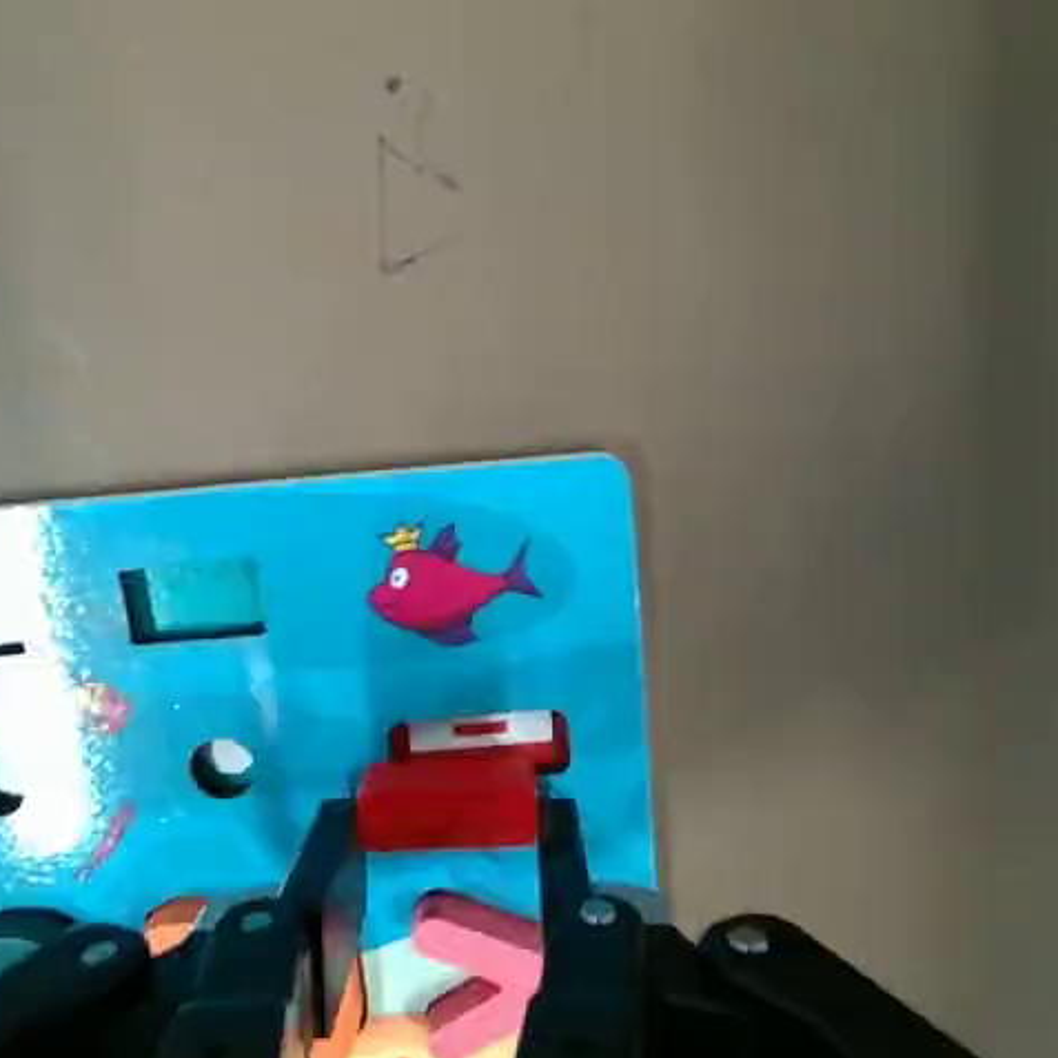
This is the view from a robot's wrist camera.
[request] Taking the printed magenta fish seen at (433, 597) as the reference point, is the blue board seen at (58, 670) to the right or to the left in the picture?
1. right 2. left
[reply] 2. left
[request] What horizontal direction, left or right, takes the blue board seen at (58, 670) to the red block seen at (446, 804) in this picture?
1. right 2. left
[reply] 1. right
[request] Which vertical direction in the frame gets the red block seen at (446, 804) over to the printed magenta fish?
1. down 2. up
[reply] 2. up
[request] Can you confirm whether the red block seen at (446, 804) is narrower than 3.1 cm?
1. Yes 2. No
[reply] 1. Yes
